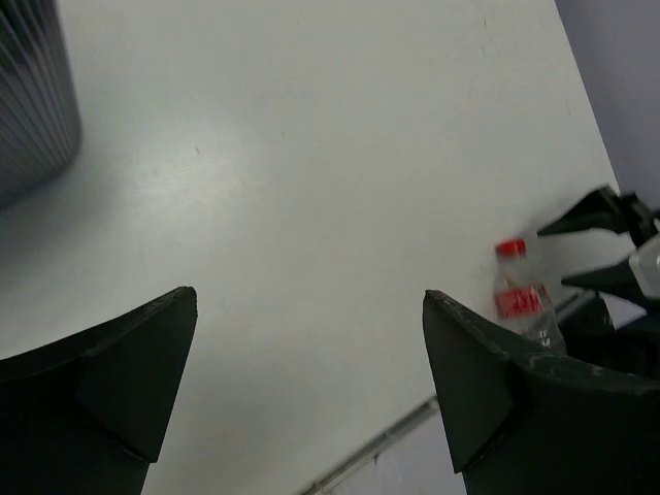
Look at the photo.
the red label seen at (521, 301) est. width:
3.2cm
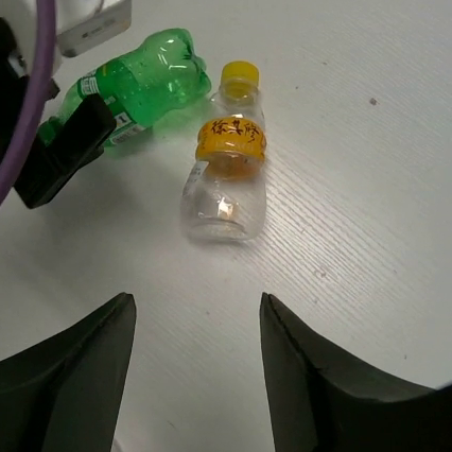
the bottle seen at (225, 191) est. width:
5.3cm
